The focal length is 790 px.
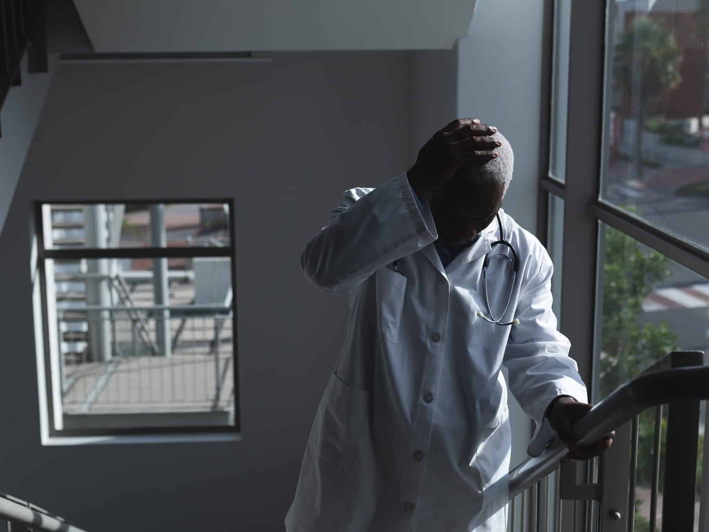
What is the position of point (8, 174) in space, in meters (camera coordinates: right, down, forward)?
(-1.24, -0.33, 2.84)

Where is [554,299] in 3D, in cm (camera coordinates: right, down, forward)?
(78, 13, 307)

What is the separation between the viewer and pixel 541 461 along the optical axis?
1462 mm

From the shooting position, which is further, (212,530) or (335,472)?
(212,530)

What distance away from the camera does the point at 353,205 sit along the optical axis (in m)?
1.44

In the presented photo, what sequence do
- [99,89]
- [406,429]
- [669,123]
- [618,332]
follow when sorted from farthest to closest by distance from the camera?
1. [99,89]
2. [618,332]
3. [669,123]
4. [406,429]

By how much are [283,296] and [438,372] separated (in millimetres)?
3339

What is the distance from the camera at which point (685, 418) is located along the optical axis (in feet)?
3.01

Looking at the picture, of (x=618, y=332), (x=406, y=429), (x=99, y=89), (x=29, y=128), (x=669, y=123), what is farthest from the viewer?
(x=99, y=89)

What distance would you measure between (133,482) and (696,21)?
434 centimetres

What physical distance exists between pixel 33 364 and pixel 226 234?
1420 millimetres

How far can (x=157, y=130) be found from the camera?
183 inches

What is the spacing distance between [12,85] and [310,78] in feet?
6.76

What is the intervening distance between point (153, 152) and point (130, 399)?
5.70ft

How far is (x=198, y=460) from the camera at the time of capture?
197 inches

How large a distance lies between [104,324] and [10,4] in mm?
2843

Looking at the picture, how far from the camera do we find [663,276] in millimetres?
2074

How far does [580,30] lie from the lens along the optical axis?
8.46 ft

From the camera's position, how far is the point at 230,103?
15.2ft

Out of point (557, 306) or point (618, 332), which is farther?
point (557, 306)

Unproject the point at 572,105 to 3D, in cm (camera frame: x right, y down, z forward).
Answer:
(72, -53, 261)

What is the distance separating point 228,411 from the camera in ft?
17.3

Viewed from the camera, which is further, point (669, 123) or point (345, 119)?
point (345, 119)
